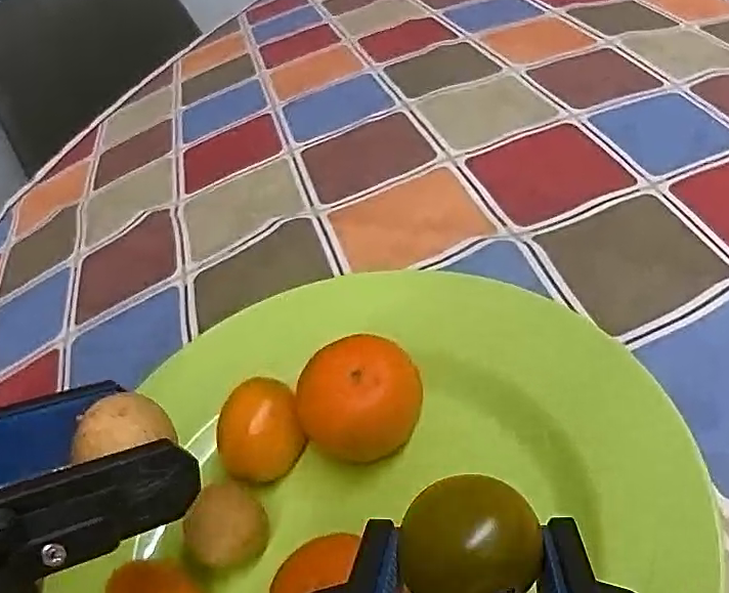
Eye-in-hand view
**depth check: the surface at [17, 261] vs the surface at [458, 265], which is farther
Options: the surface at [458, 265] | the surface at [17, 261]**
the surface at [17, 261]

**Depth to the surface at [304, 84], please.
Options: 21.0 cm | 45.4 cm | 98.1 cm | 9.7 cm**
45.4 cm

**Looking from the camera, how much further away is the surface at [202, 118] than the surface at [206, 553]?
Options: 44.0 cm | 28.3 cm**
28.3 cm

**What distance is the surface at [465, 238] from the camera at?
Options: 47.8 cm | 28.1 cm**
28.1 cm

**I'm wondering how far the surface at [206, 553] is from the surface at [304, 84].
Options: 22.1 cm | 58.6 cm | 36.0 cm | 13.6 cm**
36.0 cm

**Would you say the surface at [331, 544] lies more than 33 cm from where the camera is?
Options: Yes | No**
No

**If you stretched a string from the surface at [17, 261] straight to the surface at [331, 544], how long would it be?
Options: 35.7 cm | 67.3 cm | 126.8 cm | 19.0 cm**
35.7 cm

